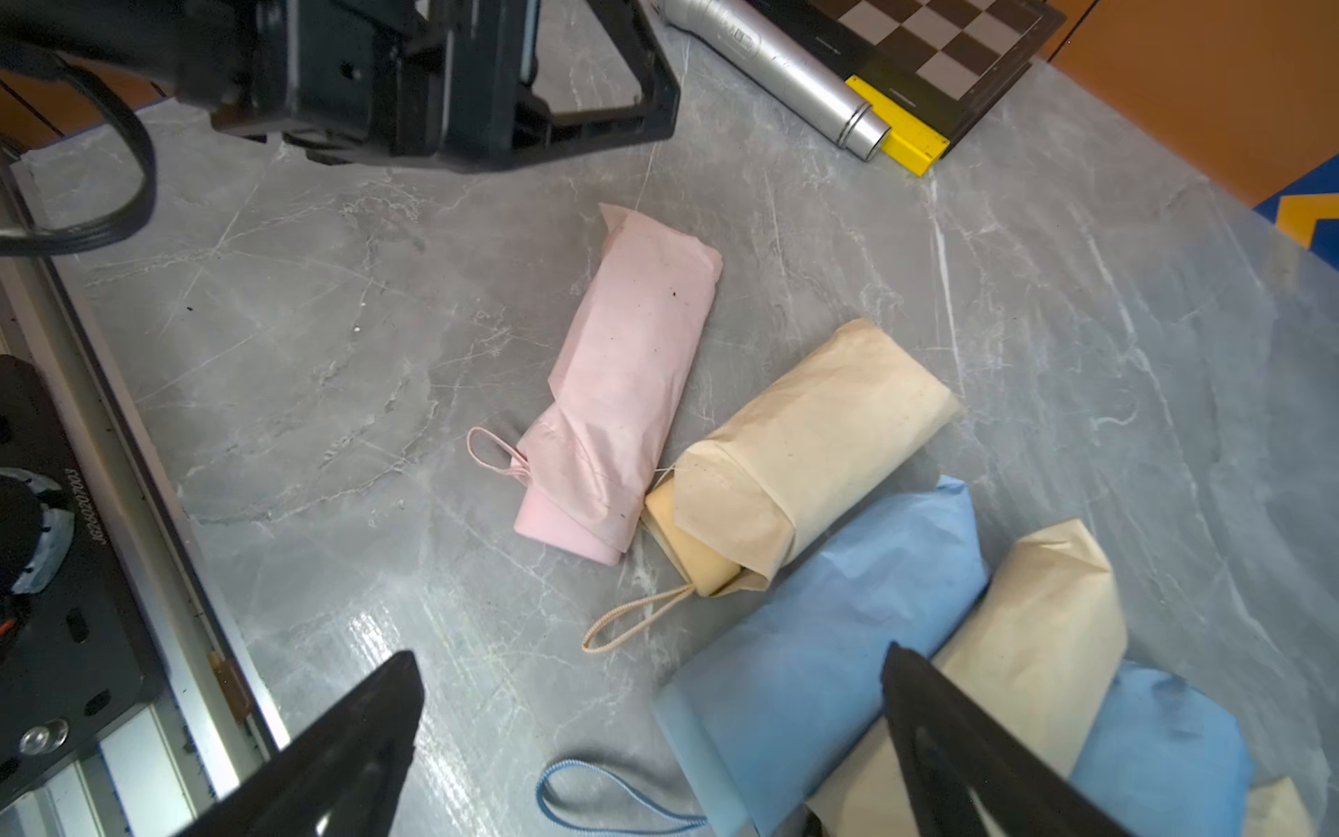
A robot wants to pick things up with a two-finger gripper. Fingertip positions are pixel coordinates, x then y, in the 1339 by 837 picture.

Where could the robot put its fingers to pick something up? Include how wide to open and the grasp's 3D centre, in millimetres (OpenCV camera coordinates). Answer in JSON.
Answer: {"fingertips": [[718, 418], [859, 516]], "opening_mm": 90, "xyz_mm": [72, 27, 258]}

